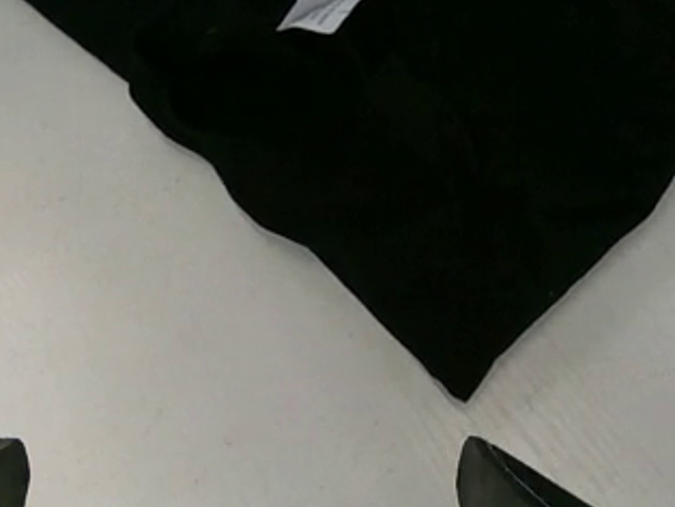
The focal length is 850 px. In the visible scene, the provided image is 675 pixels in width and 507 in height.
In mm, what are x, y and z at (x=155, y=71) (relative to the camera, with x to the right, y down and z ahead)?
(-78, -77, 369)

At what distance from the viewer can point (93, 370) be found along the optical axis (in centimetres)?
36.6

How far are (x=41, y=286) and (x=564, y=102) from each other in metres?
0.239

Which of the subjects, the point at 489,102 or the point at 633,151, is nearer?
the point at 633,151

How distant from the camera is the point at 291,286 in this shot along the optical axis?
0.362 metres

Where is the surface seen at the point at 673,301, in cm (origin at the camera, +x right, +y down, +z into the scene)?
(12.9, 2.0, 33.3)

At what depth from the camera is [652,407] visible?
0.322 meters

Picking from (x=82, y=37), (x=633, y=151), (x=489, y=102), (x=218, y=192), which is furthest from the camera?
(x=82, y=37)

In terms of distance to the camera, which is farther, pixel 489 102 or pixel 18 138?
pixel 18 138

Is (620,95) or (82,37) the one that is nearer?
(620,95)

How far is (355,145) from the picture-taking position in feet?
1.165

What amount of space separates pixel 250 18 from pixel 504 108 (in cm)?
11.0

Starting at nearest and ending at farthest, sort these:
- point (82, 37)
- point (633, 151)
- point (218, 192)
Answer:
point (633, 151) < point (218, 192) < point (82, 37)

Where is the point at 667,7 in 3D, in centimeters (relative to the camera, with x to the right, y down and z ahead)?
(11.6, -8.6, 32.0)

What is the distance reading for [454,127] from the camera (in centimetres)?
35.2

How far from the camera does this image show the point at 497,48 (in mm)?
357

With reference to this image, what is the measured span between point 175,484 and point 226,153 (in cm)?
14.3

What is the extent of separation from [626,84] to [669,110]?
0.018 meters

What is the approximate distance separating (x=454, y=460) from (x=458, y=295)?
0.213 feet

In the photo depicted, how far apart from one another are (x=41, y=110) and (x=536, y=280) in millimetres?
249

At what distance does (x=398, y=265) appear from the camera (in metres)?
0.340

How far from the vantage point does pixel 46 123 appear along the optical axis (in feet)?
1.348

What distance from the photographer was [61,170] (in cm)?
40.1
